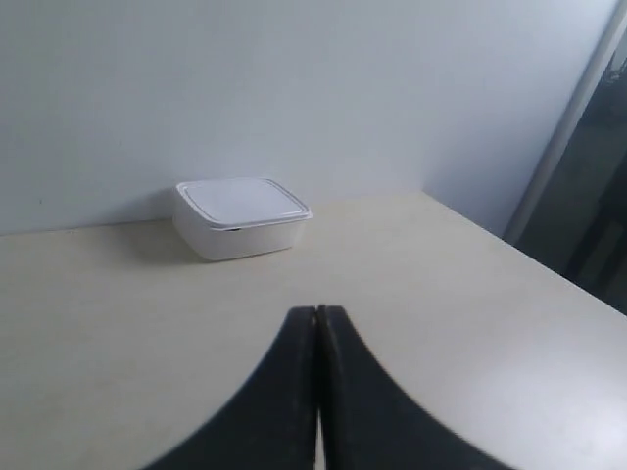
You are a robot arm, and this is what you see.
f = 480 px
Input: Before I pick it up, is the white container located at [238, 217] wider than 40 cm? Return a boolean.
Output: False
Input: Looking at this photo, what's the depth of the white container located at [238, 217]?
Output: 0.662 m
